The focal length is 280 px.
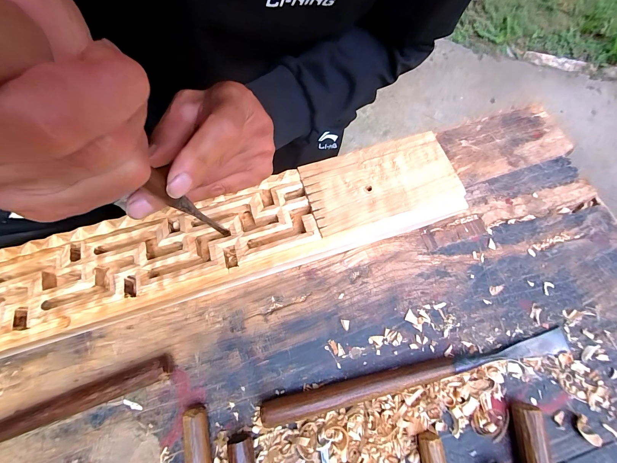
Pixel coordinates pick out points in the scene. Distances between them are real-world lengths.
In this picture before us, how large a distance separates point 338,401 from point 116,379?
6.52 inches

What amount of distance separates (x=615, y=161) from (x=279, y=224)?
1.228 m

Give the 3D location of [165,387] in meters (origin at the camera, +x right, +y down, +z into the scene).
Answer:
(-0.114, 0.125, 0.221)

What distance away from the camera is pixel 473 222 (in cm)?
26.7

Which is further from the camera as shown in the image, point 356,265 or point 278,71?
point 278,71

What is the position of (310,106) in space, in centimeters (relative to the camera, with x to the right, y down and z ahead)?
(0.2, -13.1, 28.9)

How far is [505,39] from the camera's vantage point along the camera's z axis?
3.161 ft

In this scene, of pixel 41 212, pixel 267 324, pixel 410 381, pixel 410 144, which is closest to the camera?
pixel 41 212

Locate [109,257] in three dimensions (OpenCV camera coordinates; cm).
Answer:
(-16.3, 2.1, 22.6)

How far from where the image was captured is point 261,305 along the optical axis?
24.2cm

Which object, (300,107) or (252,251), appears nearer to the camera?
(252,251)

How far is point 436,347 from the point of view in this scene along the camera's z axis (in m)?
0.232

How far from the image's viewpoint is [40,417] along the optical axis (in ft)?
0.653

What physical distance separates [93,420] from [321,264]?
0.707 ft

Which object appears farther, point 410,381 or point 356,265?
point 356,265

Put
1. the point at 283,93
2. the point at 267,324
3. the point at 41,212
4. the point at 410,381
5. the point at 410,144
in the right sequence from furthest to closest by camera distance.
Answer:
1. the point at 283,93
2. the point at 410,144
3. the point at 267,324
4. the point at 410,381
5. the point at 41,212

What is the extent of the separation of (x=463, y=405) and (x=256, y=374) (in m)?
0.165

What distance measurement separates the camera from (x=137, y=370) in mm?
208

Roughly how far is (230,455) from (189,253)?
0.489 feet

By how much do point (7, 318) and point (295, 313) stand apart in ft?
0.716

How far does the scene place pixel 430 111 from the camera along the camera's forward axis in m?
0.879

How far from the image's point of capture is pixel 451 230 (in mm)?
264

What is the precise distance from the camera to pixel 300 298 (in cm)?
24.4
